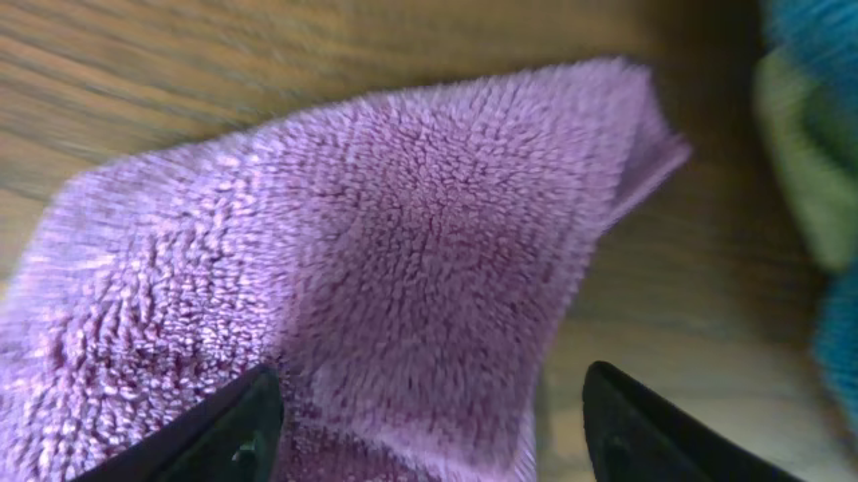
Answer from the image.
Query: For someone facing the lens head-on, which arm, right or left, would have to reach across their body to touch the green cloth near <809, 129>?
Result: Right
Query: If the green cloth near <809, 129> were shoved to the right across the picture, would it head toward the edge or the middle?
Result: The edge
